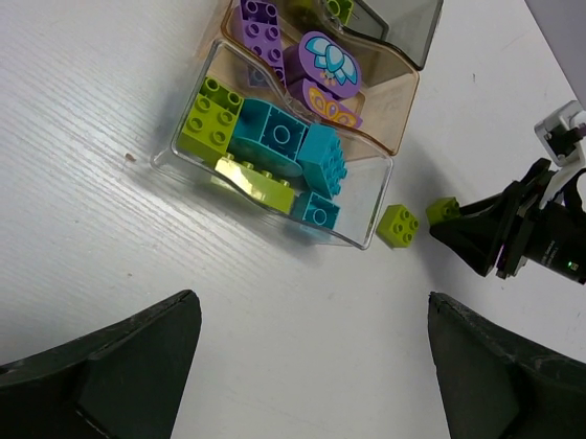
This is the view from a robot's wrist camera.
Would a 49 centimetres advance of the TCP along its approach vector fall short of the smoky grey tray seen at (410, 23)?
Answer: No
Could you tell me how far to the left or right the amber tray seen at (396, 99) is from the fingers (centimetres)?
Answer: 6.4 centimetres to the right
how far do I still have to push forward to be even with the amber tray seen at (396, 99)
Measure in centimetres.
Answer: 24.9 centimetres
